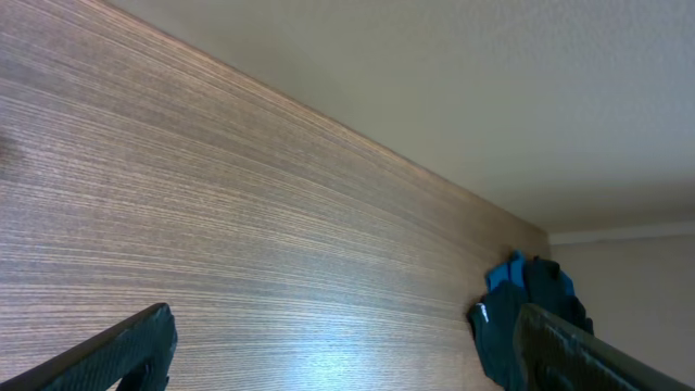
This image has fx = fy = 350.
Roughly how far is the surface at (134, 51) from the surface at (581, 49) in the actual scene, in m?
That's roughly 0.407 m.
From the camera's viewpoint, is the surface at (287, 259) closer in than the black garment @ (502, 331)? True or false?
true
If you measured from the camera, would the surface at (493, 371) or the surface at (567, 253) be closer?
The surface at (493, 371) sits closer.
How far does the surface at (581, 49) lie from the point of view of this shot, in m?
Looks like 0.323 m.
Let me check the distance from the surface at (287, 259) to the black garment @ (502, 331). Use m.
I get 0.435 m.
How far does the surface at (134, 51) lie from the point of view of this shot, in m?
The camera is 0.311 m from the surface at (134, 51).
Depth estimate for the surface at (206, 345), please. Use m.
Close to 0.294 m.
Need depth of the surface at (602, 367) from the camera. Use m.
Close to 0.064 m.
